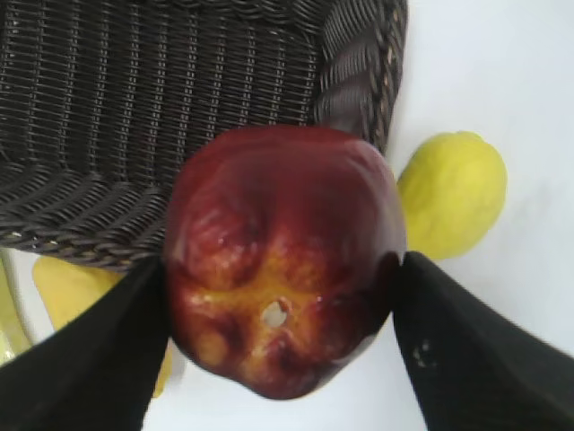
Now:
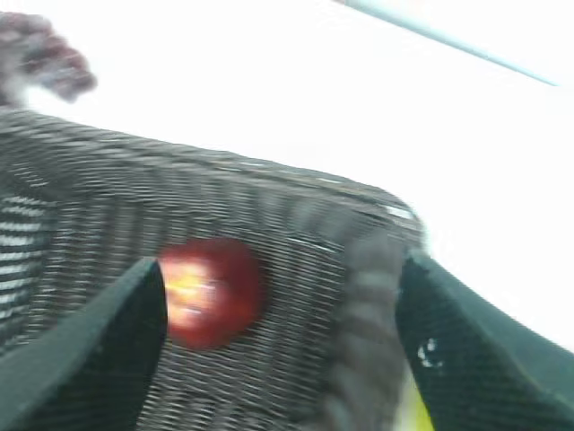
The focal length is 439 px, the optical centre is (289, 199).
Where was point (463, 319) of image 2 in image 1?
on the gripper
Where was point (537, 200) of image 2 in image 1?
out of view
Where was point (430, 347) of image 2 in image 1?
on the gripper
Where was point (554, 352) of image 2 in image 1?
on the gripper
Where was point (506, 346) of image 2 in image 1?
on the gripper
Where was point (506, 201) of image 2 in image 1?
out of view
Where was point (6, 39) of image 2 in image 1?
out of view
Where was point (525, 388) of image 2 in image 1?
on the gripper
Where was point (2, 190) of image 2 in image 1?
out of view
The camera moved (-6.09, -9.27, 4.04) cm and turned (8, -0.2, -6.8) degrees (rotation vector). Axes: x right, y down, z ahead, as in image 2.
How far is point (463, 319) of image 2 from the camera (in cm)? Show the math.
In image 1: it moves with the camera, so can't triangulate
Estimated depth ~ 8.7 cm
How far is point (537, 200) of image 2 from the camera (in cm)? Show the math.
In image 1: out of view, so can't triangulate
Estimated depth ~ 25.4 cm
